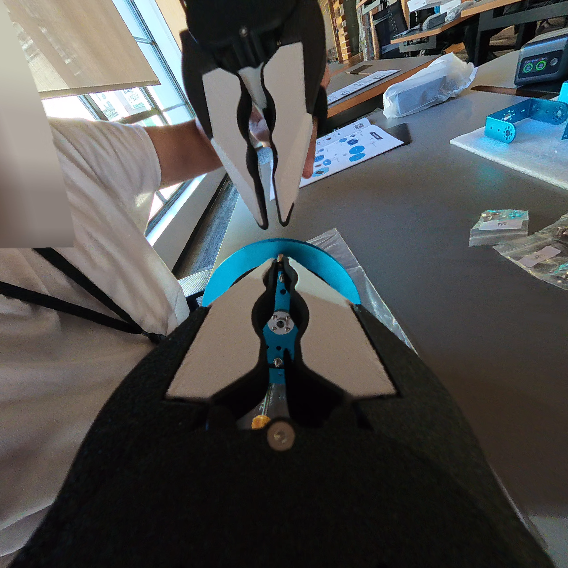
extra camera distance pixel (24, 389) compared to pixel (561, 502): 12.8 cm
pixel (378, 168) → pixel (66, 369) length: 54.8 cm
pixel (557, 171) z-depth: 25.4 cm
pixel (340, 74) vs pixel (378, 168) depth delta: 130.7 cm
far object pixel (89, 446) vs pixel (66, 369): pixel (66, 369)
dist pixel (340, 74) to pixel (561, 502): 232.4 cm
